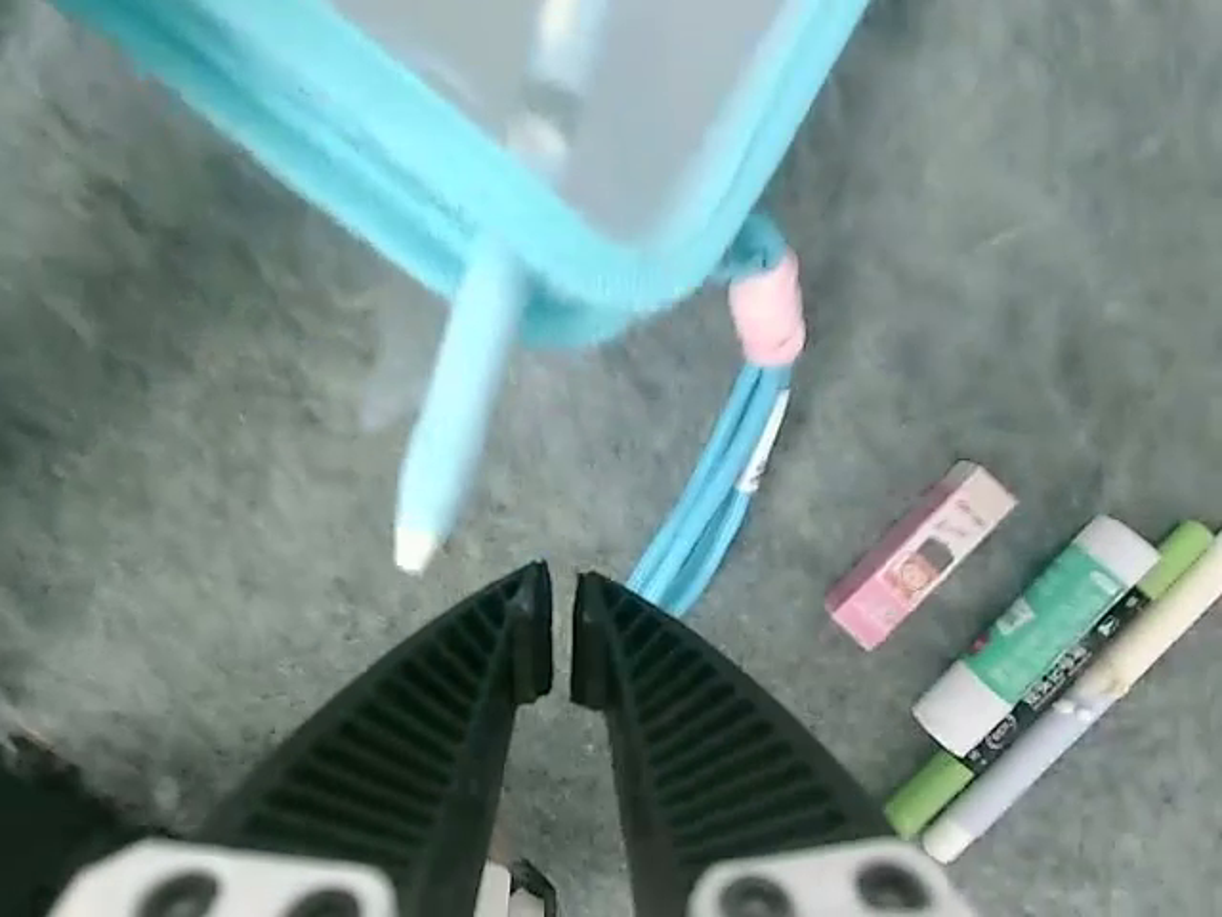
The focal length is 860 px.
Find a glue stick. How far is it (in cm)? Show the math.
Location: (1110, 554)
Edges: (933, 737), (1133, 532)
Apparent size = sqrt((1133 - 933)^2 + (737 - 532)^2) = 286 px
Actual size ≈ 8.1 cm
Distance from the camera = focal length * actual size / apparent size = 860 * 8.1 / 286 = 24.4 cm
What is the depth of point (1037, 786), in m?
0.28
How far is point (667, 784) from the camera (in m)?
0.09
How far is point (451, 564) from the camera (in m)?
0.25
